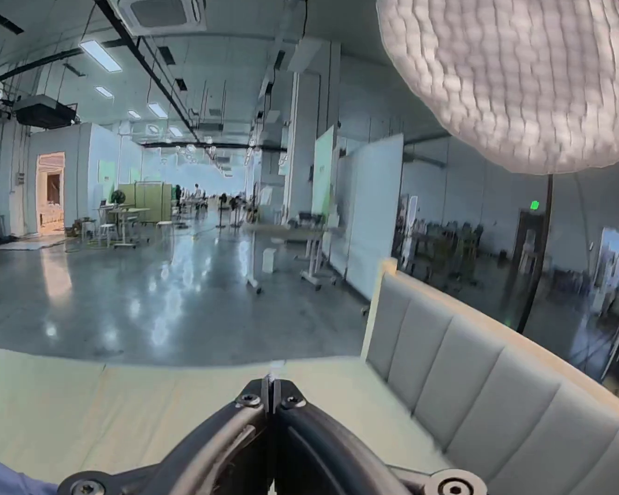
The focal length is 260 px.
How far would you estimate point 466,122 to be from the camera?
0.71m

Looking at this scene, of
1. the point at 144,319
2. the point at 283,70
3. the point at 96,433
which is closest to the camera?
the point at 96,433

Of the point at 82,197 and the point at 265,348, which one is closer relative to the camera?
the point at 265,348

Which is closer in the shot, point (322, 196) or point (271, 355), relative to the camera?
point (271, 355)

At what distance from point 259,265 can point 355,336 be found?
2021 millimetres

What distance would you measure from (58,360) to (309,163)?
4567 mm

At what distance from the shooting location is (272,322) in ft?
7.21

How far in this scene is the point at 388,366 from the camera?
0.74 m

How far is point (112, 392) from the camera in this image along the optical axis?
0.54 meters

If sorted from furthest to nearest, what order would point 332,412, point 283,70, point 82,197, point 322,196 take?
1. point 82,197
2. point 283,70
3. point 322,196
4. point 332,412

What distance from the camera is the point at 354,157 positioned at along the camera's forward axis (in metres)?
3.08

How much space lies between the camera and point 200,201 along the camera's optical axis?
5805 millimetres

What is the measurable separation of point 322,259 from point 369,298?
5.892 ft

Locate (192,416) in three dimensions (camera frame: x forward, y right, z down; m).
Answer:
(0.545, -0.296, 0.442)

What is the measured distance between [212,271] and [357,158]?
2.41 m

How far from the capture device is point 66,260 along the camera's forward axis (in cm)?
315.9

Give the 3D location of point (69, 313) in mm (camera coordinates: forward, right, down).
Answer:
(1709, -2230, 576)

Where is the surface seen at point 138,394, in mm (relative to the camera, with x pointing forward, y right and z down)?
(569, -484, 423)

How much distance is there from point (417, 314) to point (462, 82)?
0.69 metres

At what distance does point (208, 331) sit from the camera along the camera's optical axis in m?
1.91

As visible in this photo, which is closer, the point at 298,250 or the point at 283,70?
the point at 283,70

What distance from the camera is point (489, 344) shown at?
445 mm

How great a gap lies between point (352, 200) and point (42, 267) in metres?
4.77
